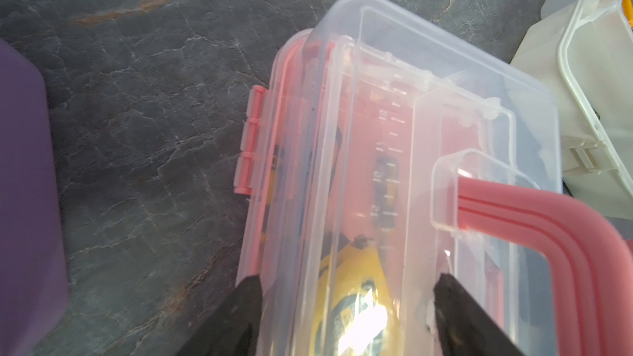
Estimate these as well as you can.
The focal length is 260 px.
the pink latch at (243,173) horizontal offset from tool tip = 2.5 inches to the left
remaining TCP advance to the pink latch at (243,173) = 3.1 inches
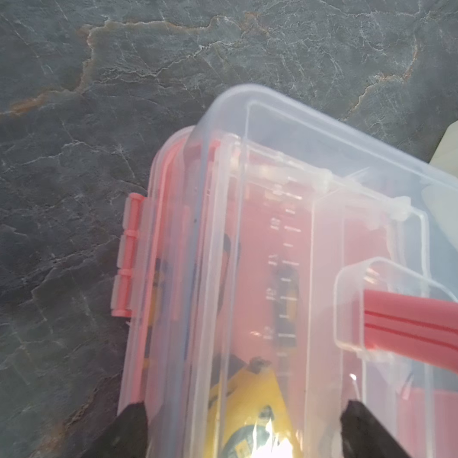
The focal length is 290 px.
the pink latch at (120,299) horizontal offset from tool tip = 2.7 inches to the left
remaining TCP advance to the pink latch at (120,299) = 3.1 inches
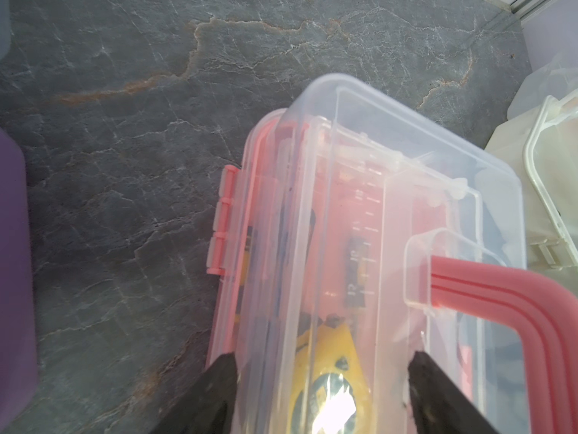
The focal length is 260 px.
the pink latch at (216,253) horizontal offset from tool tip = 2.5 inches to the left
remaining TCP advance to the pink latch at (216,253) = 3.0 inches
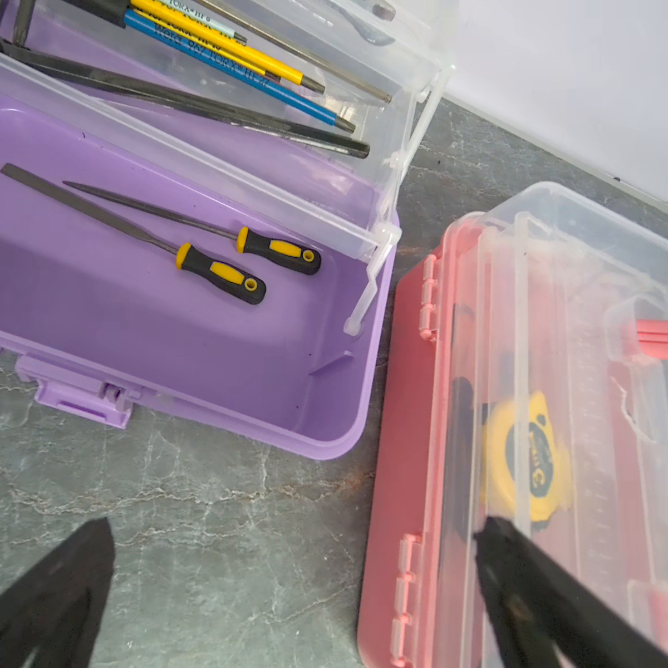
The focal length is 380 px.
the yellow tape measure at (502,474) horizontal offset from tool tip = 3.8 inches to the right
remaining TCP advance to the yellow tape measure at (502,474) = 2.3 inches
